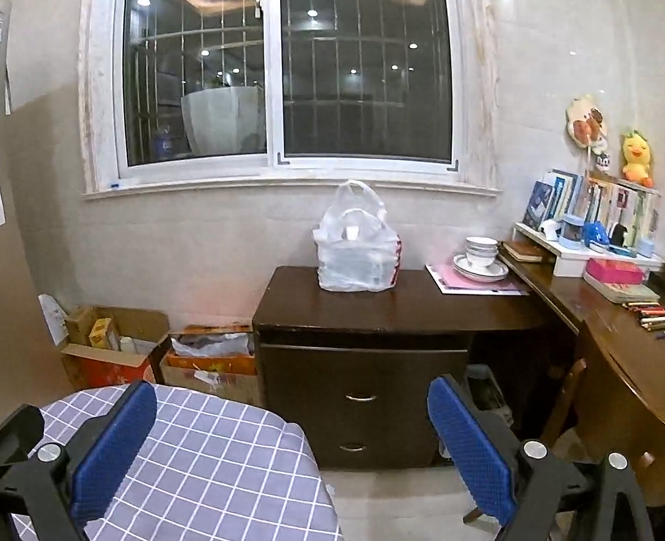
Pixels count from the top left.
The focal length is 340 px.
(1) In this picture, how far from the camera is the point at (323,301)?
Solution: 96 cm
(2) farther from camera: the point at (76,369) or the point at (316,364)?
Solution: the point at (76,369)
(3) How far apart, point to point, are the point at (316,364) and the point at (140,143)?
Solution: 116 cm
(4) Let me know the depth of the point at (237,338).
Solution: 112 cm
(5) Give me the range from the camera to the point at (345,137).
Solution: 117 cm
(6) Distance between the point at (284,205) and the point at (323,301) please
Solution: 39 cm
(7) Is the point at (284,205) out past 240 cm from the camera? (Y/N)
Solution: N
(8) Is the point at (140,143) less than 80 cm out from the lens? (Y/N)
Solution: N
